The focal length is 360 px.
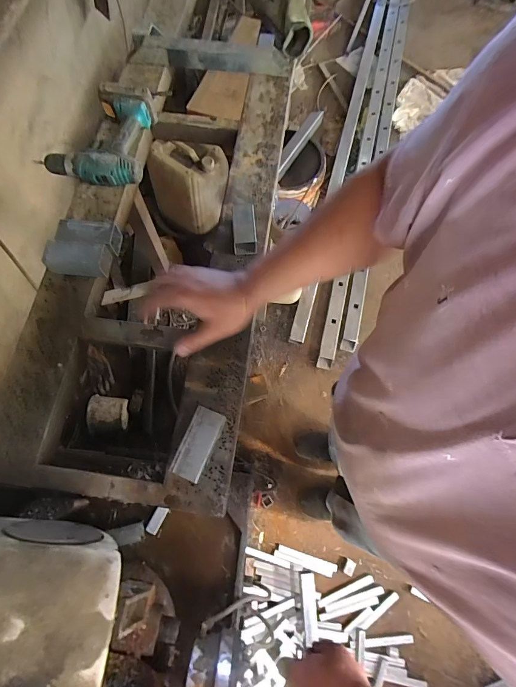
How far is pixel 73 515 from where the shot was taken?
668 millimetres

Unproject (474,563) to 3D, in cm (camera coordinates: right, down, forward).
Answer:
(15.2, 15.5, 26.5)

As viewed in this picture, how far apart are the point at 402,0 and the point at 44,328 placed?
266.3cm

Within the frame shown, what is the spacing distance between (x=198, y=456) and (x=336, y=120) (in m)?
1.866

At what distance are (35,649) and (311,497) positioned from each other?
1105 millimetres

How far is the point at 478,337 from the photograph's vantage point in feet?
0.755

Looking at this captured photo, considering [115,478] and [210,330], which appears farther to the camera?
[115,478]

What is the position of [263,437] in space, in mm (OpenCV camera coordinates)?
(18, 346, 1355)

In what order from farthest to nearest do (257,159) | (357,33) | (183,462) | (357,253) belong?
(357,33), (257,159), (183,462), (357,253)

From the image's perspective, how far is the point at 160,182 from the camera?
4.361ft

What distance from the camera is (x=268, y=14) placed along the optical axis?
2.697 feet

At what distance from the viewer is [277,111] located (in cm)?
76.5

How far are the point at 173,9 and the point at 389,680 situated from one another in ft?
6.228

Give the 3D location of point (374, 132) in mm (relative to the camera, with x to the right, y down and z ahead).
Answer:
(572, -1040, 1778)

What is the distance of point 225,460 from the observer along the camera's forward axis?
1.834ft

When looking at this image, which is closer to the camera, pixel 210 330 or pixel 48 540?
pixel 48 540

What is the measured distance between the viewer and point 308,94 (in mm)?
1884

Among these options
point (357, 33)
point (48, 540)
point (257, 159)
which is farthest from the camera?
point (357, 33)

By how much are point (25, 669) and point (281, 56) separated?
1045mm

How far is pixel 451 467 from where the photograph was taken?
10.55 inches

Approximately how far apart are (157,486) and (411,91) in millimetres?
2203

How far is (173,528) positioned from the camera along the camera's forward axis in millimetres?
683

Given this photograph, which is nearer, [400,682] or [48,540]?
[48,540]
